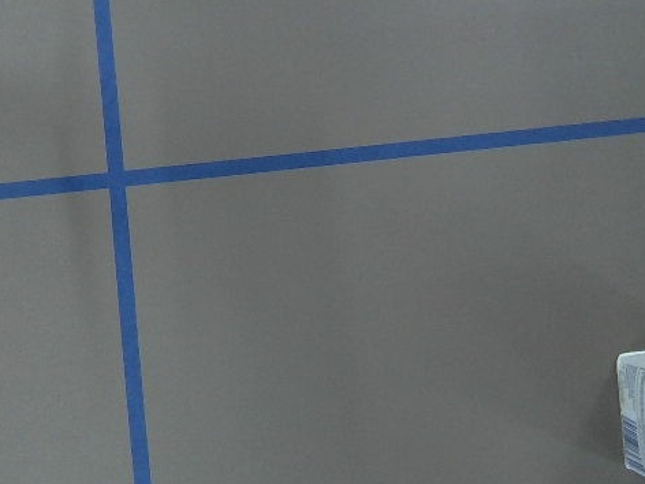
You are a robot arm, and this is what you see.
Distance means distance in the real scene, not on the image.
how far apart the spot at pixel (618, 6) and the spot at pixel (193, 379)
36.5 cm.
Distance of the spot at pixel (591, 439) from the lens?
39.5 cm.
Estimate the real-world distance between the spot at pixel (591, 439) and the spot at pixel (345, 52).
29.0 cm.
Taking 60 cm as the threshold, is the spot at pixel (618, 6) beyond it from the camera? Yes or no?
No.
